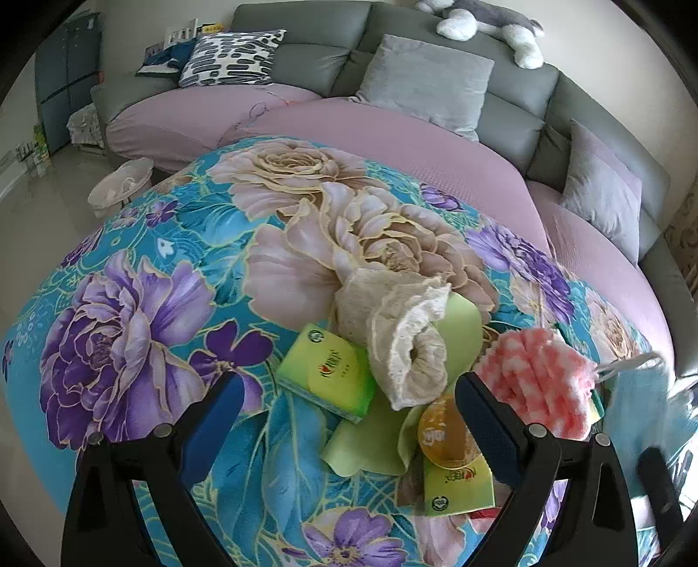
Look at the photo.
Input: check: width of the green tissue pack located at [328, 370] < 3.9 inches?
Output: Yep.
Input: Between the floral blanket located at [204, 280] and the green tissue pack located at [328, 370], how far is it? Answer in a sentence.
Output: Measured in 3D, the distance from the green tissue pack located at [328, 370] to the floral blanket located at [204, 280] is 5.4 inches.
